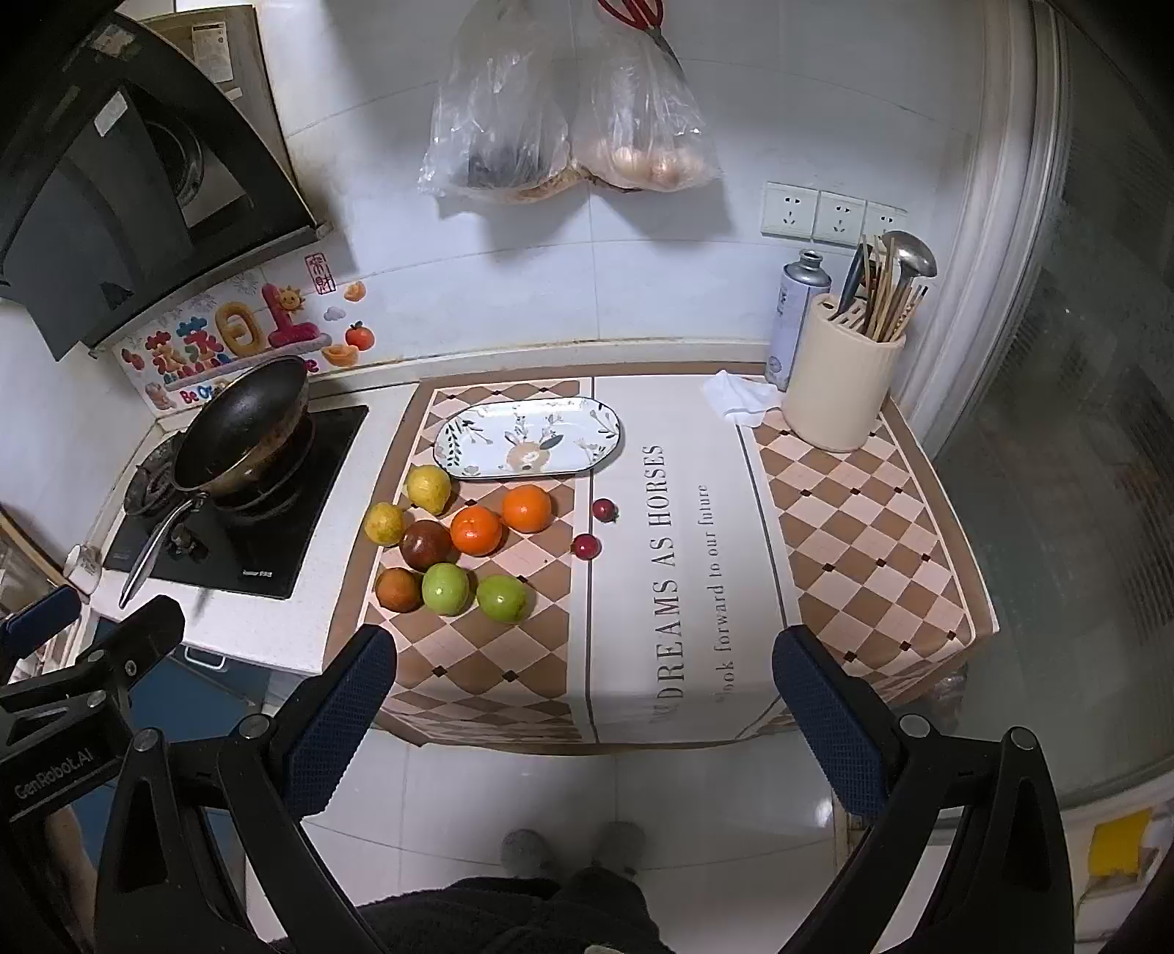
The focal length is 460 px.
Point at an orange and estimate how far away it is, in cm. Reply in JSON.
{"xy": [527, 508], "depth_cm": 54.5}
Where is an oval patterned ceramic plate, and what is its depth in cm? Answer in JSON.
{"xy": [544, 435], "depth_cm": 66.9}
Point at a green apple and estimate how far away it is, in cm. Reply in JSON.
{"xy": [503, 597], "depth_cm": 47.0}
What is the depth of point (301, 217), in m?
0.459
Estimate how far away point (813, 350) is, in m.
0.545
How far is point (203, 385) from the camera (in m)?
0.770
